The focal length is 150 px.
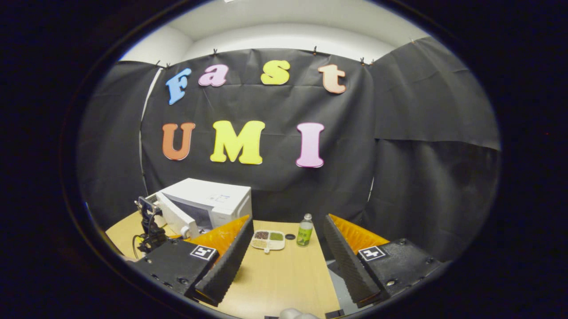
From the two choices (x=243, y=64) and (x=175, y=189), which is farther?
(x=243, y=64)

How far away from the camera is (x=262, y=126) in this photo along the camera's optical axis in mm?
867

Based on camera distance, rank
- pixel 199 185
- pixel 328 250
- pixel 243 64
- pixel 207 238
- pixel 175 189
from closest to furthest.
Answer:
1. pixel 207 238
2. pixel 175 189
3. pixel 199 185
4. pixel 243 64
5. pixel 328 250

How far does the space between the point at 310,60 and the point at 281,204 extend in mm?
1220

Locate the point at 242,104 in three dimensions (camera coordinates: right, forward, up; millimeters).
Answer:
(-284, 834, 436)

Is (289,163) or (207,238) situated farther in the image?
(289,163)

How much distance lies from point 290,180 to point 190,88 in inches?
43.34

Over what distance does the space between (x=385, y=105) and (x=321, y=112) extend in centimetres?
45.5

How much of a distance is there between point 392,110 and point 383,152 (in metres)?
0.319

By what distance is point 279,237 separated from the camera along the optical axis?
2.063ft

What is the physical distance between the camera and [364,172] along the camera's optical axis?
0.848 m

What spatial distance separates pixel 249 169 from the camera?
0.892 m

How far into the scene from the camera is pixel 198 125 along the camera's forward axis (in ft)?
2.696

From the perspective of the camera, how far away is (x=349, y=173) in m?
0.866

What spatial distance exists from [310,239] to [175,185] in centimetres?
79.6

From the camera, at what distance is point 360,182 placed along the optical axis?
2.819ft

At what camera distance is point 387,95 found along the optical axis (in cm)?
64.4

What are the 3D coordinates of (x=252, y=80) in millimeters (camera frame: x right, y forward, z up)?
(-230, 809, 651)

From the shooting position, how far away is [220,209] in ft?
1.515

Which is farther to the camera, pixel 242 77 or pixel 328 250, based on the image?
pixel 328 250

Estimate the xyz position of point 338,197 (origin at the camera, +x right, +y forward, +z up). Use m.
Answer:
(0.361, 0.886, -0.269)

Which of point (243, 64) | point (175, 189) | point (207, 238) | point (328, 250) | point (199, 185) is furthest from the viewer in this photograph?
point (328, 250)

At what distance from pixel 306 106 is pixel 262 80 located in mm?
374
